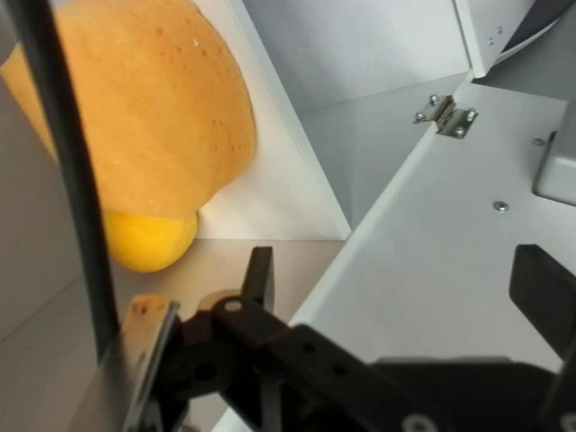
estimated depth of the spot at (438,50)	0.407 meters.
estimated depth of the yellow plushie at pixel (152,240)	0.315 meters.
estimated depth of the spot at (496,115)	0.369 meters.
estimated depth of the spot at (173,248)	0.326 meters.
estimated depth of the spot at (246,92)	0.237 meters.
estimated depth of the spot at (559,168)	0.304 meters.
